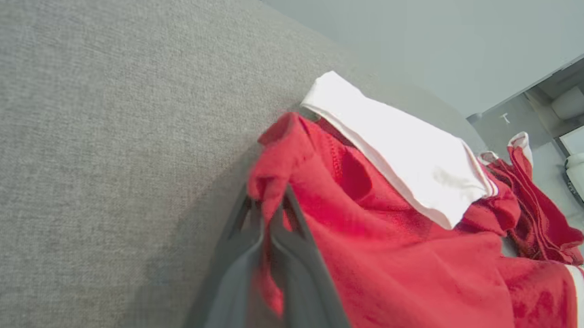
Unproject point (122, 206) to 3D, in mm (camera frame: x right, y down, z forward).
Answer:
(-71, 18, 132)

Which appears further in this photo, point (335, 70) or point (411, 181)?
point (335, 70)

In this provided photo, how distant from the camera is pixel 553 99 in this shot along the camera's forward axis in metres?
4.176

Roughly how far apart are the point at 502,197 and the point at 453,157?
0.068m

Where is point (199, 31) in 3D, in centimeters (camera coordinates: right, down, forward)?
(-6.4, -9.2, 22.6)

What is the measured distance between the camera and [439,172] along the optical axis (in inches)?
9.19

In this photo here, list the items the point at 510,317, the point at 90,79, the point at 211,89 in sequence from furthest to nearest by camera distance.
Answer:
1. the point at 510,317
2. the point at 211,89
3. the point at 90,79

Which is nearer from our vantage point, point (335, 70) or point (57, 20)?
point (57, 20)

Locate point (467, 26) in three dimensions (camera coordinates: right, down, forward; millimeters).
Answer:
(426, -338, 857)

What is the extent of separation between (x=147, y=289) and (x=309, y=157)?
0.315 feet

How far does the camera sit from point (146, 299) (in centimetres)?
12.3

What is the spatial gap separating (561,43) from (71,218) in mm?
1263

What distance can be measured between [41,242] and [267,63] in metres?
0.198

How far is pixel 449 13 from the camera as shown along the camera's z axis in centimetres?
80.8

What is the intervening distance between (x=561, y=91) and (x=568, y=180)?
1.301 metres

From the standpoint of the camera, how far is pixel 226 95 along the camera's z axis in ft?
0.678

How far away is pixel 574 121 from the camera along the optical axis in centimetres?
401.8

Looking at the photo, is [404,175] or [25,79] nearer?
[25,79]

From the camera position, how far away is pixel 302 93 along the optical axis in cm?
26.9

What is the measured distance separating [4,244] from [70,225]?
0.070 ft

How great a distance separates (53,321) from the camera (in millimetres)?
101

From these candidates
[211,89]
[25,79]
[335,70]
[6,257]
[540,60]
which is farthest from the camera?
[540,60]

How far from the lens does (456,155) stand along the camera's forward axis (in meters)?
0.247
